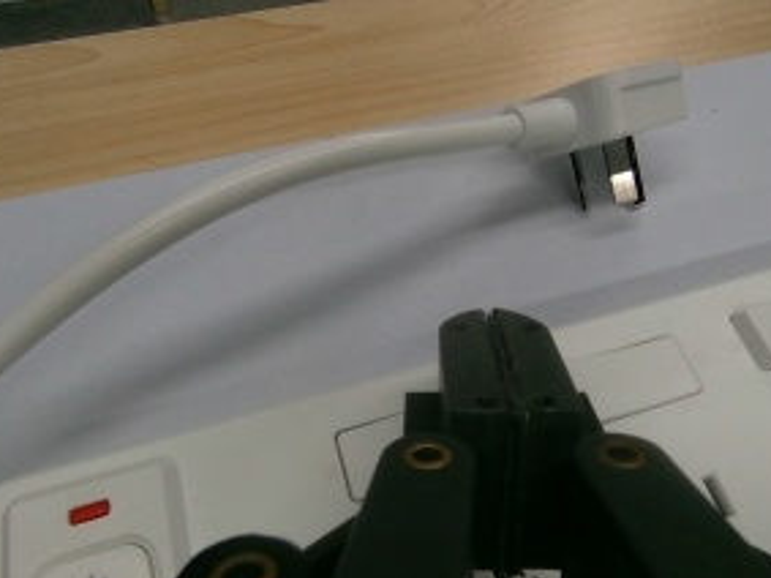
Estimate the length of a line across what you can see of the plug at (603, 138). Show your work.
True size ≈ 3.3 cm
Opposite edges: (591, 78), (616, 201)
Size in pixels = √((616 - 591)² + (201 - 78)²) = 126 px
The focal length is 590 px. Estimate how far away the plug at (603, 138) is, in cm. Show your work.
Distance = focal length · true size / size in pixels = 590 · 3.3 / 126 = 15.5 cm
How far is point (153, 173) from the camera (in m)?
0.173
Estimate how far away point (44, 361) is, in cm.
14.3
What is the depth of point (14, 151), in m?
0.202
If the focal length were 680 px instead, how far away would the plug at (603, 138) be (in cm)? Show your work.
Distance = focal length · true size / size in pixels = 680 · 3.3 / 126 = 17.8 cm
